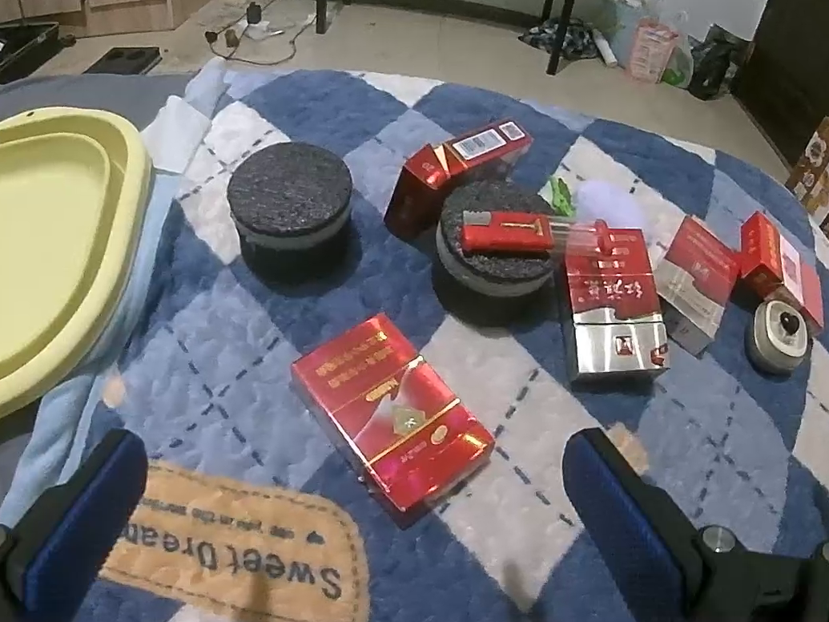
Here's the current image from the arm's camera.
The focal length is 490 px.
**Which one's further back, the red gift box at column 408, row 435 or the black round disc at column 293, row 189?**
Looks like the black round disc.

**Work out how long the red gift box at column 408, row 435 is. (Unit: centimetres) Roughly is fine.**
I make the red gift box at column 408, row 435 about 8 centimetres.

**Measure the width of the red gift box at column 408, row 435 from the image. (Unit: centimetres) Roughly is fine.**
I'd put it at 5 centimetres.

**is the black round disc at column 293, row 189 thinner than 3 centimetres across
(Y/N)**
N.

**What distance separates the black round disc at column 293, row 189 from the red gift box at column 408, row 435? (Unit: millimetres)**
My estimate is 137 millimetres.

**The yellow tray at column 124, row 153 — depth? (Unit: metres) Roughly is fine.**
It's about 0.31 metres away.

